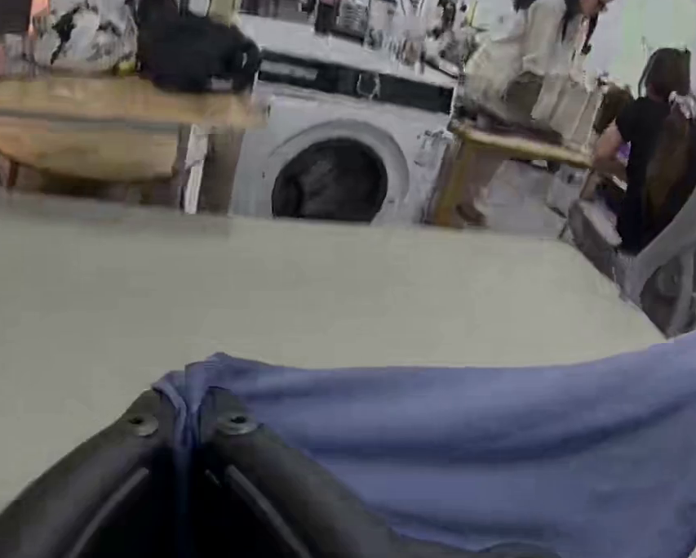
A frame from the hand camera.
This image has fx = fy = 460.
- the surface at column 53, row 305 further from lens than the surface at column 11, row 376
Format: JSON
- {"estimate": true}
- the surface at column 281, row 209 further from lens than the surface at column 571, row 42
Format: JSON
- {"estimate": false}
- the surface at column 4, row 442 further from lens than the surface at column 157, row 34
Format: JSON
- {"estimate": false}
